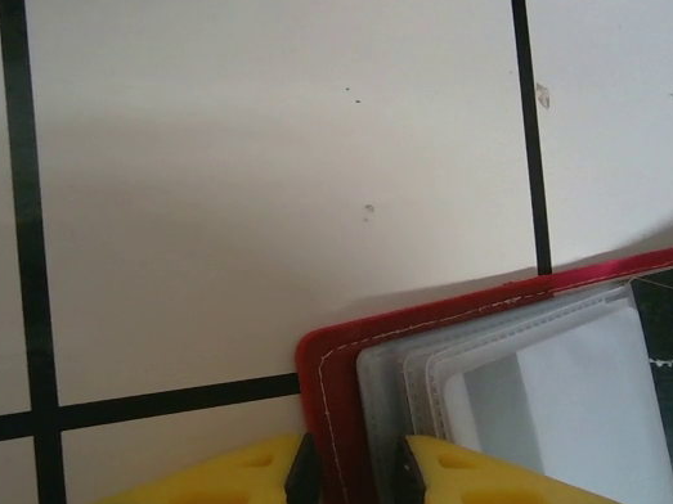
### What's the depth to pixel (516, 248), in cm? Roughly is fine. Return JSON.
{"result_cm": 11}

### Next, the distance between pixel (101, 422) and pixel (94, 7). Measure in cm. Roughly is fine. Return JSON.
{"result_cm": 7}

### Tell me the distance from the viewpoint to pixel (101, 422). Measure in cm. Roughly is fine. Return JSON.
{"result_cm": 8}

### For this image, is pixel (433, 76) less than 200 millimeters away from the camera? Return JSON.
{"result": true}

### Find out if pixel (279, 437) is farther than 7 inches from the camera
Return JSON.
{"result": false}

